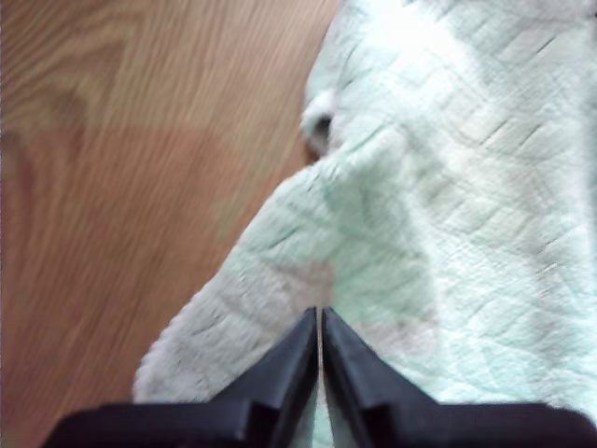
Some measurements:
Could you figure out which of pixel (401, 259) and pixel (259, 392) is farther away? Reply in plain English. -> Checking pixel (401, 259) against pixel (259, 392), the farther from the camera turns out to be pixel (401, 259).
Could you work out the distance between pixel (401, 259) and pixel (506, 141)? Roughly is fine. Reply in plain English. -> Pixel (506, 141) lies at a distance from pixel (401, 259) of about 74 millimetres.
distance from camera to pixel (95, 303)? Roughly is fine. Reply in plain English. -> Pixel (95, 303) appears at a camera distance of 173 millimetres.
